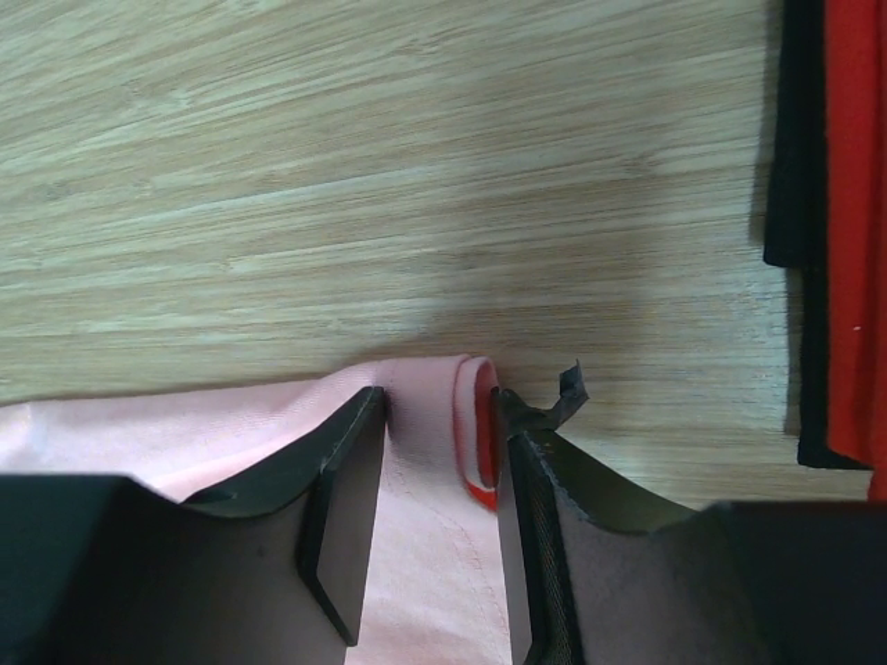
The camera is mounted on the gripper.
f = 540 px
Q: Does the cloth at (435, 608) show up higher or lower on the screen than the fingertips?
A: Lower.
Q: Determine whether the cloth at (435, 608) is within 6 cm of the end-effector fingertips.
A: Nope.
